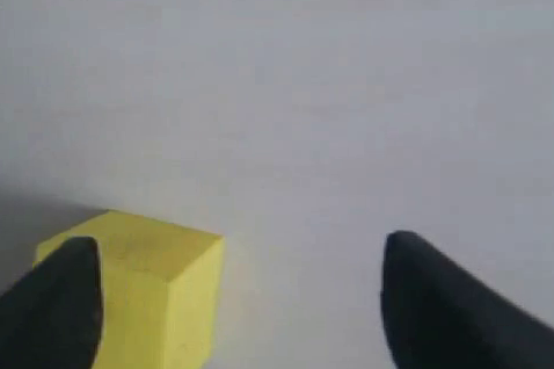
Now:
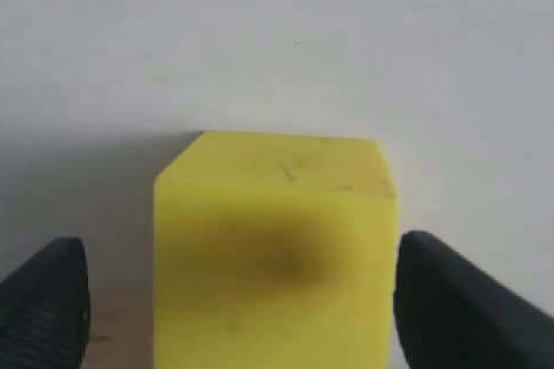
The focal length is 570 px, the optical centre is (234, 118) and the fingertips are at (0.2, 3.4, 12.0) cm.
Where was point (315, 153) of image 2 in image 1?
[162, 240]
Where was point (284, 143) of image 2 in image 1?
[152, 228]
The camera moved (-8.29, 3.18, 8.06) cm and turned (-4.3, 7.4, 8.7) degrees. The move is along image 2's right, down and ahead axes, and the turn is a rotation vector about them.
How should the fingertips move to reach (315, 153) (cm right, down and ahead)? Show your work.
Same point in image 1: (162, 240)
Lens distortion: small
With the camera's turn undone = (162, 240) rotated by (4.3, -7.4, -8.7) degrees = (104, 213)
Disparity in x = 104 − 315 = -211 px
Pixels from centre = 104 − 234 = -130 px
Depth = (focal length × move right − pixels from centre × move ahead) / disparity = (570 × (-8.29) − (-130) × 8.06) / (-211) = (-4725.3 − (-1047.8)) / (-211) = -3677.5 / (-211) = 17.4 cm
Right of the camera = (x − centre x) × depth / focal length = (315 − 234) × 17.4 / 570 = 2.5 cm
Down from the camera = (y − centre y) × depth / focal length = (153 − 118) × 17.4 / 570 = 1.1 cm
Offset = (right, down, depth) − fingertips = (2.5, 1.1, 17.4) − (0.2, 3.4, 12.0) = (2.3, -2.3, 5.4) cm
Would closing now pinch that exact spot? no
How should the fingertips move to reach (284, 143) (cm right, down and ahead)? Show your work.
Same point in image 1: (152, 228)
Lens distortion: small
With the camera's turn undone = (152, 228) rotated by (4.3, -7.4, -8.7) degrees = (92, 203)
Disparity in x = 92 − 284 = -192 px
Pixels from centre = 92 − 234 = -142 px
Depth = (focal length × move right − pixels from centre × move ahead) / disparity = (570 × (-8.29) − (-142) × 8.06) / (-192) = (-4725.3 − (-1144.52)) / (-192) = -3580.78 / (-192) = 18.6 cm
Right of the camera = (x − centre x) × depth / focal length = (284 − 234) × 18.6 / 570 = 1.6 cm
Down from the camera = (y − centre y) × depth / focal length = (143 − 118) × 18.6 / 570 = 0.8 cm
Offset = (right, down, depth) − fingertips = (1.6, 0.8, 18.6) − (0.2, 3.4, 12.0) = (1.4, -2.6, 6.6) cm
Would closing now pinch that exact spot? no
